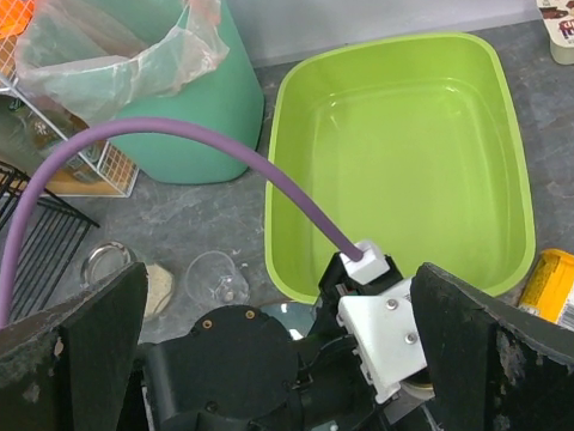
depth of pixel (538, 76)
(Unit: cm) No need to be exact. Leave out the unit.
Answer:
62
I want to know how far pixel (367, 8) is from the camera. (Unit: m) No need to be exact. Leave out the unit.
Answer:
0.71
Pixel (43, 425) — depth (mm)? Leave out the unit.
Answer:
85
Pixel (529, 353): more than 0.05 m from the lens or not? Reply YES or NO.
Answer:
YES
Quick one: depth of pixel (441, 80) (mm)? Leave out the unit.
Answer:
636
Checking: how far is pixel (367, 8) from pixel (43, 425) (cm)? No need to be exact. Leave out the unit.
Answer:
74
